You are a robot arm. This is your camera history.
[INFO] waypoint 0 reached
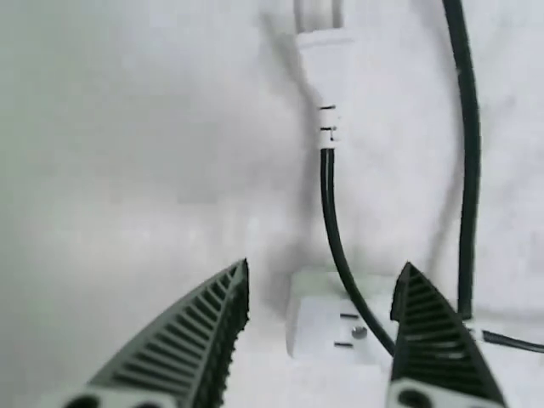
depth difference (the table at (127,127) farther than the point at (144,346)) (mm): 42
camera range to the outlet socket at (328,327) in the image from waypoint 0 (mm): 136
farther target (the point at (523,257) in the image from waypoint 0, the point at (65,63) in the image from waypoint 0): point at (523,257) in the image from waypoint 0
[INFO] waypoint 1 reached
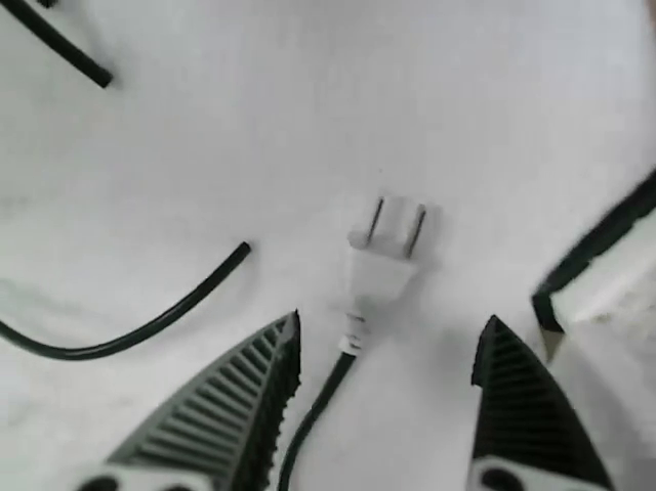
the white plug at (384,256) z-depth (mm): 146
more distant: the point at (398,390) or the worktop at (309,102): point at (398,390)
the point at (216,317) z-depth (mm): 161
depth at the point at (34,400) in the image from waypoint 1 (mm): 185
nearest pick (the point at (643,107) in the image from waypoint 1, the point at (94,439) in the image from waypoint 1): point at (643,107) in the image from waypoint 1
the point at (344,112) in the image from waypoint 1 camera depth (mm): 129
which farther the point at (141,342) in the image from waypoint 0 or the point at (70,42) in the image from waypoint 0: point at (70,42) in the image from waypoint 0
